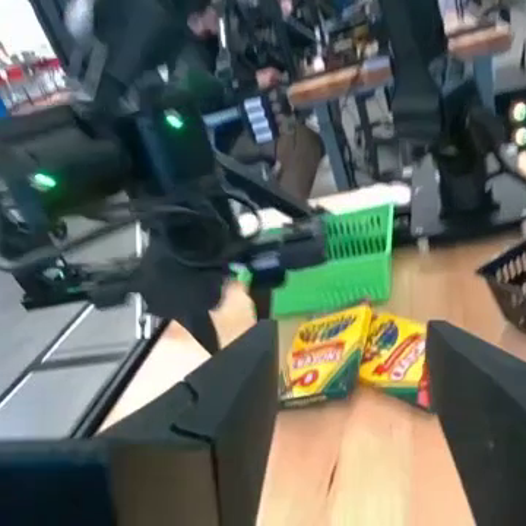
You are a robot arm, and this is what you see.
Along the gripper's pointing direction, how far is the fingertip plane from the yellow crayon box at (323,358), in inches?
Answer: Approximately 9.3 inches.
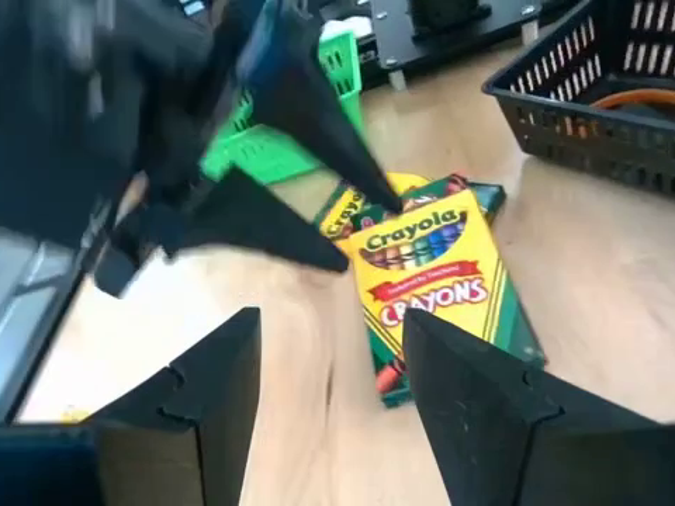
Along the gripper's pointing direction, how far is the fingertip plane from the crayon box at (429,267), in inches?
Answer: Approximately 4.6 inches.
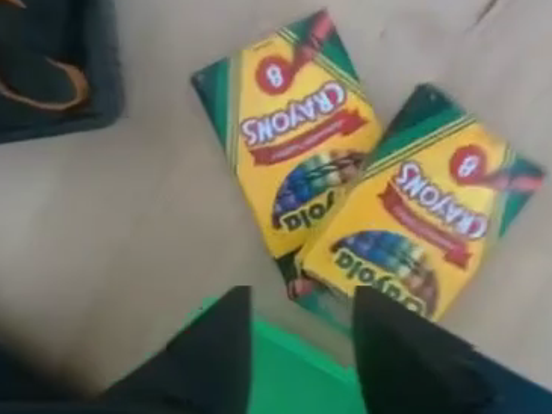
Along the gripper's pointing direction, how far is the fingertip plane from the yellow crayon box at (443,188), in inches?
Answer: Approximately 4.5 inches.
